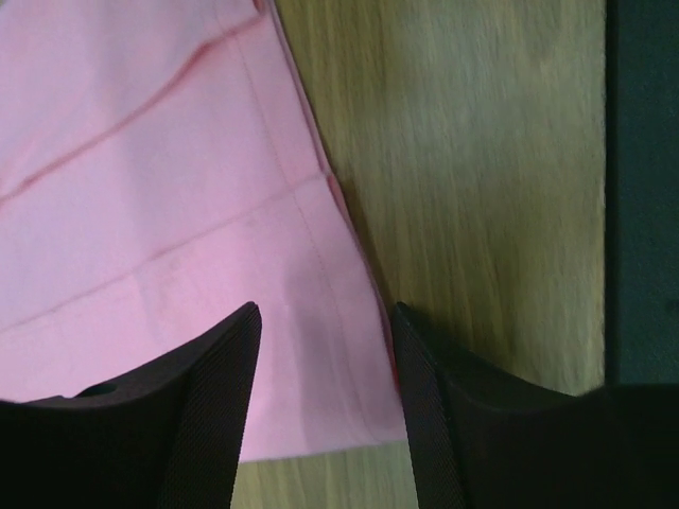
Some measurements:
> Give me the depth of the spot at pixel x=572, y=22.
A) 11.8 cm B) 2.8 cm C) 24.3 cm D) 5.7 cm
A) 11.8 cm
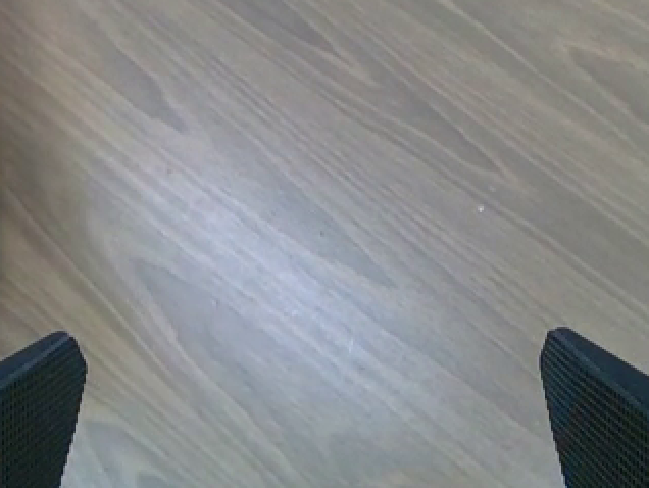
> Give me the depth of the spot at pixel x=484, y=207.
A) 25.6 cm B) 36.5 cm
B) 36.5 cm
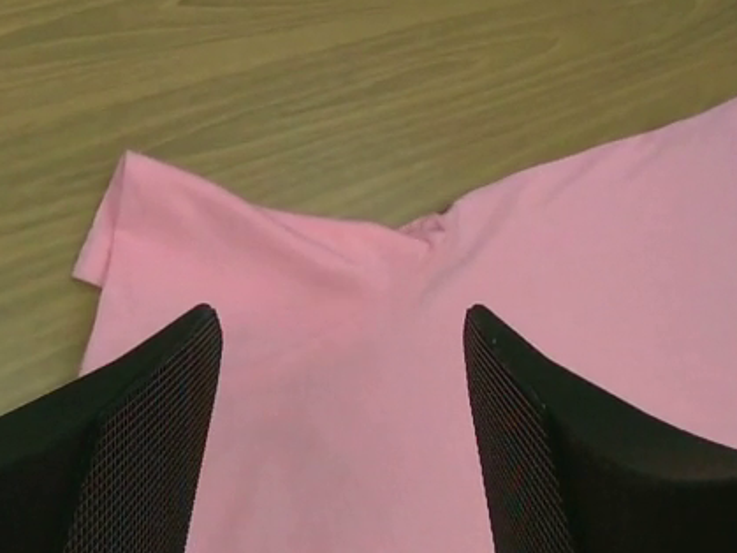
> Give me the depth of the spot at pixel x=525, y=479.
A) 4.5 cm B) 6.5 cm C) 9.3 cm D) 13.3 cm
C) 9.3 cm
